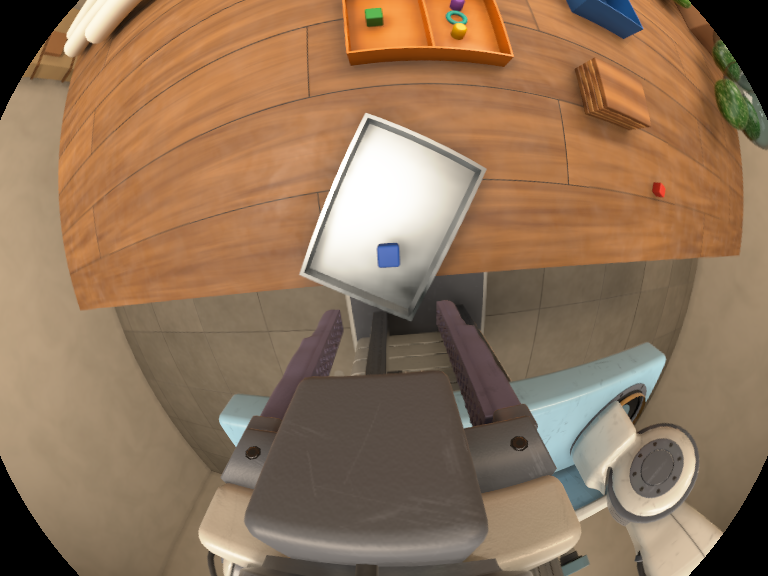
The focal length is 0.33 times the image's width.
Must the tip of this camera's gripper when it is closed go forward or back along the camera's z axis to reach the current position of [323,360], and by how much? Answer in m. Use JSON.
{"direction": "back", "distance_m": 0.049}

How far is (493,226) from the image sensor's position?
318 mm

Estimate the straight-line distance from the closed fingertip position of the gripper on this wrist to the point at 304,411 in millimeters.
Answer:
129

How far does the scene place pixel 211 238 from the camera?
33.0 centimetres

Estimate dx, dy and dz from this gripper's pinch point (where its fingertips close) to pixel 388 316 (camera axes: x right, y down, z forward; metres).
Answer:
(0.014, 0.092, 0.815)

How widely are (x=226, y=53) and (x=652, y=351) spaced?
2.486 feet

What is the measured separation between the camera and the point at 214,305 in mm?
1236

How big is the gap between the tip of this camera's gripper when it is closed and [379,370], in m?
0.50

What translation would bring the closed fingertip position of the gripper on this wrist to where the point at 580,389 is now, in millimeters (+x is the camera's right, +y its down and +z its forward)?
(187, 79, 11)

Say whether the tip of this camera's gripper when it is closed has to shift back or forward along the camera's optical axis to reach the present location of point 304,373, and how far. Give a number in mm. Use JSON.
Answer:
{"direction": "back", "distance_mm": 67}

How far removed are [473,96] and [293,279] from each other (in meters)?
0.36

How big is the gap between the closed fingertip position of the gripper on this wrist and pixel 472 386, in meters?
0.09

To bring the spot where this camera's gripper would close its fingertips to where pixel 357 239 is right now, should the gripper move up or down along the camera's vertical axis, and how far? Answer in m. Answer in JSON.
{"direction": "up", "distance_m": 0.083}

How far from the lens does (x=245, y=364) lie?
4.480 ft

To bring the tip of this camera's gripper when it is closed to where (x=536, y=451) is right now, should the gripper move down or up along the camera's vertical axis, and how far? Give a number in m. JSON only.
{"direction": "down", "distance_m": 0.019}

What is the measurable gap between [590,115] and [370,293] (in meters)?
0.47

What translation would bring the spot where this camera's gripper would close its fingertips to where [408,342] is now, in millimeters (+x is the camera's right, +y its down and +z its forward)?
(90, 189, 778)

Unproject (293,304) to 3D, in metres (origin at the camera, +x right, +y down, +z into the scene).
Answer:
(-0.457, 0.083, 1.218)

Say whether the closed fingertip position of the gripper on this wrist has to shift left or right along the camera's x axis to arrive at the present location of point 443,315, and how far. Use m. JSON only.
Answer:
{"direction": "right", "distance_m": 0.031}

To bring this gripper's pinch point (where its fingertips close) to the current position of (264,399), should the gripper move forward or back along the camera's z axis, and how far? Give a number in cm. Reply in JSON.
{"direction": "forward", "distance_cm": 5.5}
